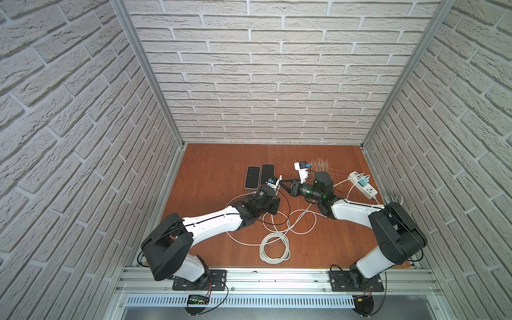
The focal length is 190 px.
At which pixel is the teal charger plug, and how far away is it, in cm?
(363, 182), 97.5 cm
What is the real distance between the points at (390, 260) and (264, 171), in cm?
70.7
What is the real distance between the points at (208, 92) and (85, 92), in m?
0.512
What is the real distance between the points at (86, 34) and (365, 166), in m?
1.328
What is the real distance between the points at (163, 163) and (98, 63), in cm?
55.3
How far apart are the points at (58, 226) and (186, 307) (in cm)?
48.1
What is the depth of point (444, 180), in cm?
71.4
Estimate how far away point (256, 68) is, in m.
0.902
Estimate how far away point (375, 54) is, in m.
0.853
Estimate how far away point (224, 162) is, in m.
1.139
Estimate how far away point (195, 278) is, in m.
0.620
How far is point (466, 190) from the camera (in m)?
0.639
